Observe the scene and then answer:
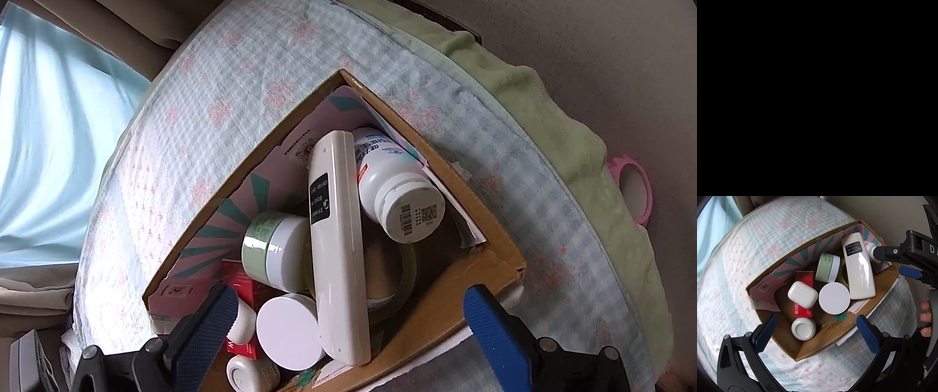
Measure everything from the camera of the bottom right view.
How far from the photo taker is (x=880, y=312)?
0.24 metres

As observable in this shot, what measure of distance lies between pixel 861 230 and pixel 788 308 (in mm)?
284

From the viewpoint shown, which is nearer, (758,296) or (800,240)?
(758,296)

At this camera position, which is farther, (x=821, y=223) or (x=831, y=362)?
(x=821, y=223)

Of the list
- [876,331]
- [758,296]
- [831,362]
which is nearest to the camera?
[876,331]

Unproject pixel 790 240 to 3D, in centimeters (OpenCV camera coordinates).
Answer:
(-8.7, -16.8, 25.0)

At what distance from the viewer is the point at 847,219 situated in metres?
0.26

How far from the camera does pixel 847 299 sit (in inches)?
7.47

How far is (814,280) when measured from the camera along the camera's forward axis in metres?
0.24

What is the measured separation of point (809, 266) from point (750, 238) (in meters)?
0.29

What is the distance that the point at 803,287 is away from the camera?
0.589 feet

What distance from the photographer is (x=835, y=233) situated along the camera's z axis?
0.16 meters

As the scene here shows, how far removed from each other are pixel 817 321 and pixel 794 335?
2.87 inches

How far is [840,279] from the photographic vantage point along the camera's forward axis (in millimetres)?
208

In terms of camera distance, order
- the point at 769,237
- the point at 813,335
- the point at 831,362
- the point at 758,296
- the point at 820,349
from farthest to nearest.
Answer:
the point at 769,237
the point at 831,362
the point at 813,335
the point at 758,296
the point at 820,349

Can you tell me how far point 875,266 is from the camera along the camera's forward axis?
22.3 centimetres

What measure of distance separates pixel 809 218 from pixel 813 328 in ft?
1.18

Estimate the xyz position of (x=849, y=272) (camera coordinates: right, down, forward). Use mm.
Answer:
(68, -44, 187)

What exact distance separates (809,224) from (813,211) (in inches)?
3.44

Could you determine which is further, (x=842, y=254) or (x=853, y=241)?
(x=842, y=254)

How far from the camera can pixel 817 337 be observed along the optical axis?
18.1 centimetres

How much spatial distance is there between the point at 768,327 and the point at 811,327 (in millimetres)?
113

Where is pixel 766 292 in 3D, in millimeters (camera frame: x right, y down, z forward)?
(-119, -2, 195)
